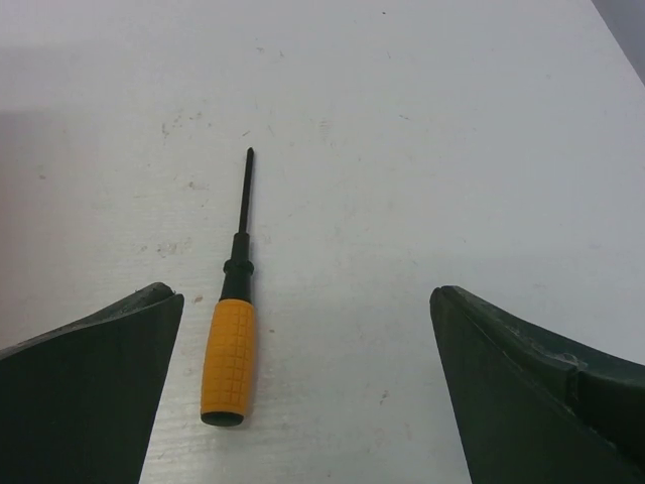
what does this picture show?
a screwdriver with an orange-yellow handle lies on a scuffed white surface between two dark gripper fingers.
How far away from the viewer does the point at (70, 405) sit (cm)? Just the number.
8.4
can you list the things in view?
there's a screwdriver, a white surface with small marks, and two dark gripper fingers.
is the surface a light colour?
yes, it's whitish
